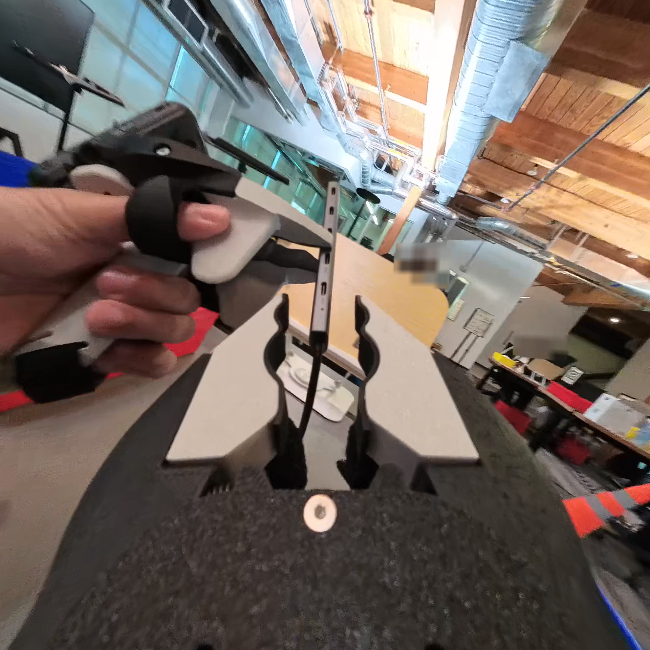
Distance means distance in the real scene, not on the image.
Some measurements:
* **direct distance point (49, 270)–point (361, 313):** 0.142m
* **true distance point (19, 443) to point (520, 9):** 2.654m
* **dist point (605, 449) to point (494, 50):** 5.626m
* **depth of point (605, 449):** 4.323m
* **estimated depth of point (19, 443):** 0.241m
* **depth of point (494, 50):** 1.818m
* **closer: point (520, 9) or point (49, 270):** Point (49, 270)
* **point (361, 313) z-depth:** 0.124m
